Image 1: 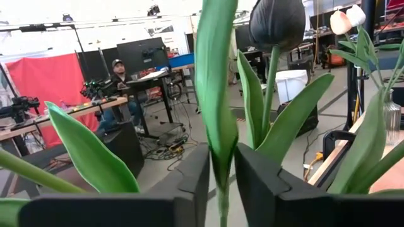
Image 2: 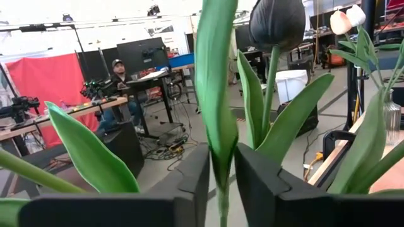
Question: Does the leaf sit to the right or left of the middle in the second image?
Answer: left

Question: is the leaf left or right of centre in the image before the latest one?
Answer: left

